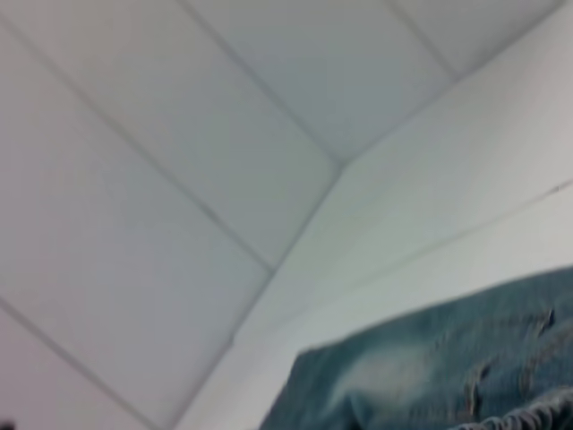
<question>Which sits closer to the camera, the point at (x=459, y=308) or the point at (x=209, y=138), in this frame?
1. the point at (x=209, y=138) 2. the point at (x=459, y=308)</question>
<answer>2</answer>
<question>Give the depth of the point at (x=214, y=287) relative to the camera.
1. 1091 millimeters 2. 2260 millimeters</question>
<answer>1</answer>
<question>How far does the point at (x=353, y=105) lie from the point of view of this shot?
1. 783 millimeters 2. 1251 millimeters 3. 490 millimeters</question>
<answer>2</answer>
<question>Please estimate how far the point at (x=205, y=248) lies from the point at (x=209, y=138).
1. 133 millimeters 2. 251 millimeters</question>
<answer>2</answer>
